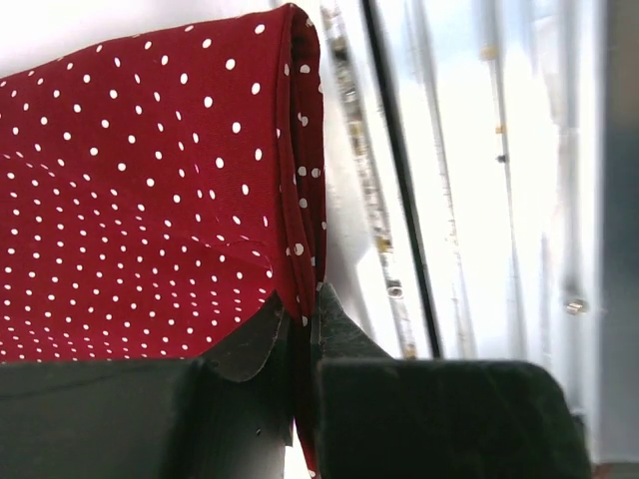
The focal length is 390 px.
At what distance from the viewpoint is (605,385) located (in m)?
0.241

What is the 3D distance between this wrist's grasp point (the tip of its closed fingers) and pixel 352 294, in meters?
0.085

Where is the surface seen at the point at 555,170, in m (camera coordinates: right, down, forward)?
(0.114, -0.037, 0.188)

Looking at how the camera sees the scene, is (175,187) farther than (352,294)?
No

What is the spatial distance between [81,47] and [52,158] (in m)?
0.056

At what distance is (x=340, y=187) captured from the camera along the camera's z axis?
0.202 metres

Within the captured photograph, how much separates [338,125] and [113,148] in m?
0.109

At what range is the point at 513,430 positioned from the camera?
0.100ft

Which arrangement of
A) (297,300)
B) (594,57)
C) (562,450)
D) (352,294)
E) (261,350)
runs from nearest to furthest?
(562,450) → (261,350) → (297,300) → (594,57) → (352,294)

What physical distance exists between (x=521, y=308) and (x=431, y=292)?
53 millimetres

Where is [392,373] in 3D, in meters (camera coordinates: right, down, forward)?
(0.006, 0.011, 0.033)

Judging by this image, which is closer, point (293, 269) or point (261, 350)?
point (261, 350)

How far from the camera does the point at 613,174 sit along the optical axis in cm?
18.7

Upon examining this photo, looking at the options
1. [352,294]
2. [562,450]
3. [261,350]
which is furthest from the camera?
[352,294]

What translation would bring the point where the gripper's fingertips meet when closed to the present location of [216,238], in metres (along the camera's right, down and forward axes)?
(-0.048, -0.020, 0.050)

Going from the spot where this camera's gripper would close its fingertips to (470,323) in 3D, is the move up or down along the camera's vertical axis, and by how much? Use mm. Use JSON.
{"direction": "down", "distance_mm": 30}

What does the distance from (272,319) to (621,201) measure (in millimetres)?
190

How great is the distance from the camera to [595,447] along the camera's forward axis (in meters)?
0.264

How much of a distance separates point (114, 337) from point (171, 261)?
6.8 centimetres

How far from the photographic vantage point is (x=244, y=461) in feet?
0.197

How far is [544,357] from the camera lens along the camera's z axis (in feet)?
0.776

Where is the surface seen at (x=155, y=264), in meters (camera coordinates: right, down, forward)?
(-0.095, 0.011, 0.222)

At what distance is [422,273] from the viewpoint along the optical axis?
0.220m

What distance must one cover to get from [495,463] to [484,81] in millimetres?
182

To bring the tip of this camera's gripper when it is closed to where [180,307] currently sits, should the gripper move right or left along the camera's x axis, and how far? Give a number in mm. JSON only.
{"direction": "left", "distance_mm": 76}

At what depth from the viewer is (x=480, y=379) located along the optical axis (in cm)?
3.3
